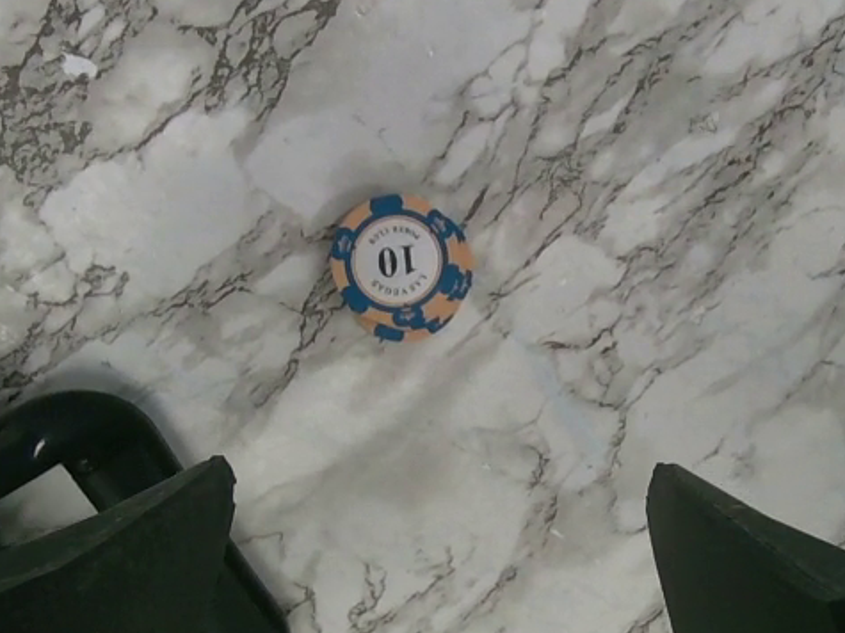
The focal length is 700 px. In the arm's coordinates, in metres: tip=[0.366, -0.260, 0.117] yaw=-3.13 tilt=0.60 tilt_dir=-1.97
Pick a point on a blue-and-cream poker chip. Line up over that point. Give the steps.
Blue-and-cream poker chip: at (399, 253)
Spot straight below the gripper: (374, 361)
Error right in the picture ≈ 0.007 m
Error up in the picture ≈ 0.038 m
Picture right, in the arm's axes = (cos(yaw), sin(yaw)) = (cos(-3.13), sin(-3.13)) = (-1.000, -0.012)
Picture up, in the arm's axes = (-sin(yaw), cos(yaw)) = (0.012, -1.000)
Move = error right · picture right + error up · picture up = 0.007 · (-1.000, -0.012) + 0.038 · (0.012, -1.000) = (-0.007, -0.038) m
New position = tip + move = (0.366, -0.260) + (-0.007, -0.038) = (0.359, -0.298) m
Distance to move = √((-0.007)² + (-0.038)²) = 0.039 m
Lined up before moving (within 0.02 m)? 0.039 ≥ 0.02, so no
